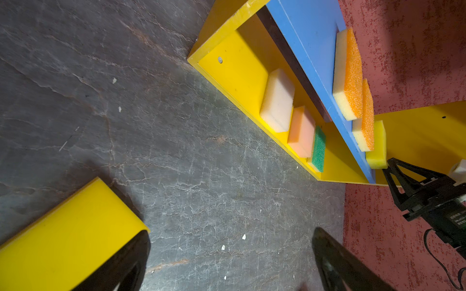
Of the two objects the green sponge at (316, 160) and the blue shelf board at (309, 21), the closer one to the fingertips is the blue shelf board.
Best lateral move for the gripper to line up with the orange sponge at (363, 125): right.
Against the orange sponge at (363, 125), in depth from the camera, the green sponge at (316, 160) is farther.
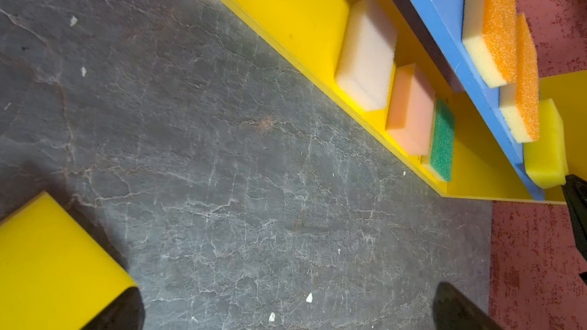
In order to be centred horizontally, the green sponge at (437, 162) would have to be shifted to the left.
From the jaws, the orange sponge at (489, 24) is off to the right as seen in the photo.
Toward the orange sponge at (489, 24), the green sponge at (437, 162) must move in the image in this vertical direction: up.
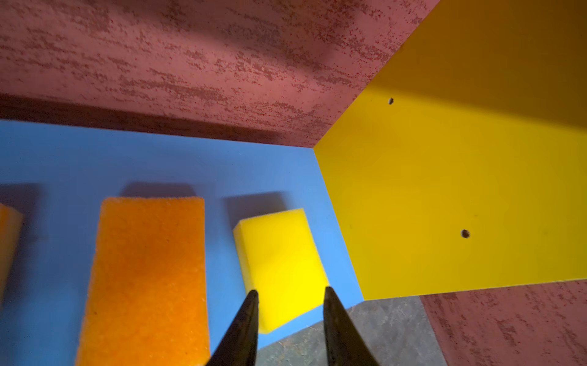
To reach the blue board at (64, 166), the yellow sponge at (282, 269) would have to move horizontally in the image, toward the left.
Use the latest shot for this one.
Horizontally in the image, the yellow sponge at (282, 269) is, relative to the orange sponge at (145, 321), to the right.
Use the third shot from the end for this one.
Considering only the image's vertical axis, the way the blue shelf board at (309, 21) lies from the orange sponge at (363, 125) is up.
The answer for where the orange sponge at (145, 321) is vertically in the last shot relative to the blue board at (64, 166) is down.
